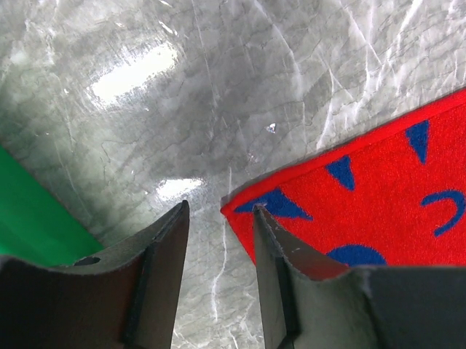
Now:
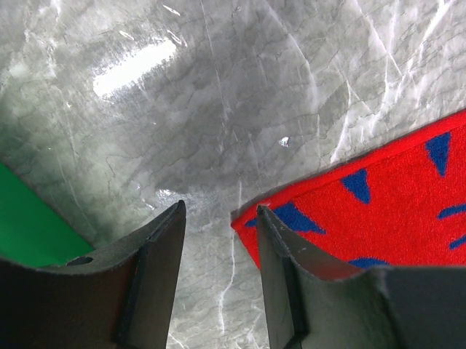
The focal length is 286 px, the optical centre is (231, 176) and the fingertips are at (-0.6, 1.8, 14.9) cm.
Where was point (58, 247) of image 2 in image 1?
[55, 228]
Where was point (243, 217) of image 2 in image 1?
[233, 202]
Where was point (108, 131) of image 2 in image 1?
[103, 117]
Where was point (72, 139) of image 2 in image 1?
[69, 124]
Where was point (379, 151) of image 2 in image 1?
[361, 138]
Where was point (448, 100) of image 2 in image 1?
[426, 89]
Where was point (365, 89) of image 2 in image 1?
[347, 78]
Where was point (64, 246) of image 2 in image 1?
[61, 229]
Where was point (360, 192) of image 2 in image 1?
[344, 178]
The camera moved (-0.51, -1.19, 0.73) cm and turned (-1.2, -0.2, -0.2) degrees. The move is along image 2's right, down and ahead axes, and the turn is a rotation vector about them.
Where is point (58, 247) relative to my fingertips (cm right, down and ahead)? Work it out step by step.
Same point in image 1: (55, 228)
Lens distortion: small
With the camera's turn undone = (55, 228) rotated by (1.2, 0.2, 0.2) degrees = (57, 221)
Parallax in y = 221 − 247 = -26 px
Pixels from centre = 221 − 176 = 45 px
Depth = (focal length × move down − pixels from centre × move ahead) / parallax = (286 × (-1.19) − 45 × 0.73) / (-26) = (-340.34 − 32.85) / (-26) = -373.19 / (-26) = 14.4 cm
Right of the camera ≈ -8.9 cm
Down from the camera ≈ 3.6 cm
From the fingertips = (right, down, depth) − fingertips = (-8.9, 3.6, 14.4) − (-0.6, 1.8, 14.9) = (-8.3, 1.8, -0.5) cm
Between the fingers? no
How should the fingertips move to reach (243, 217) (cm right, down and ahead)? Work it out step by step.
Same point in image 1: (233, 202)
Lens distortion: small
With the camera's turn undone = (233, 202) rotated by (1.2, 0.2, 0.2) degrees = (234, 196)
Parallax in y = 196 − 217 = -21 px
Pixels from centre = 196 − 176 = 20 px
Depth = (focal length × move down − pixels from centre × move ahead) / parallax = (286 × (-1.19) − 20 × 0.73) / (-21) = (-340.34 − 14.6) / (-21) = -354.94 / (-21) = 16.9 cm
Right of the camera = (x − centre x) × depth / focal length = (243 − 231) × 16.9 / 286 = 0.7 cm
Down from the camera = (y − centre y) × depth / focal length = (217 − 176) × 16.9 / 286 = 2.4 cm
From the fingertips = (right, down, depth) − fingertips = (0.7, 2.4, 16.9) − (-0.6, 1.8, 14.9) = (1.3, 0.6, 2.0) cm
Between the fingers? no
